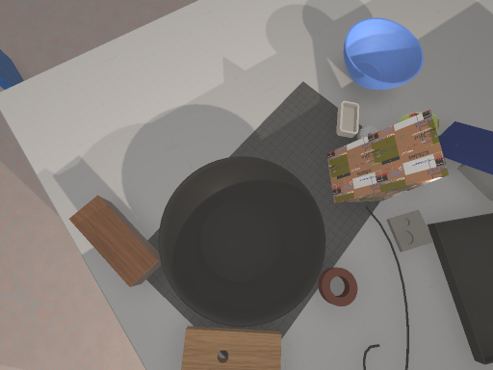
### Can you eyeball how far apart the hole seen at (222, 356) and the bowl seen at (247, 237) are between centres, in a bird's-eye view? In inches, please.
6.7

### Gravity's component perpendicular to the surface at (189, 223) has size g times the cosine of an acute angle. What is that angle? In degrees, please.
50

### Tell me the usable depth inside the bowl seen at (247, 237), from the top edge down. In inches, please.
3.0

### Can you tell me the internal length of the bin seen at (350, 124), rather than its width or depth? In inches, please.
2.4

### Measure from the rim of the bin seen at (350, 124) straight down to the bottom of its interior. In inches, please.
0.5

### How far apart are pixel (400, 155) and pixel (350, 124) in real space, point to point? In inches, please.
5.9

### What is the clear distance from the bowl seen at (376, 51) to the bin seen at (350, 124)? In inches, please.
1.3

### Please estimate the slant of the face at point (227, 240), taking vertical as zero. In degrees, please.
90

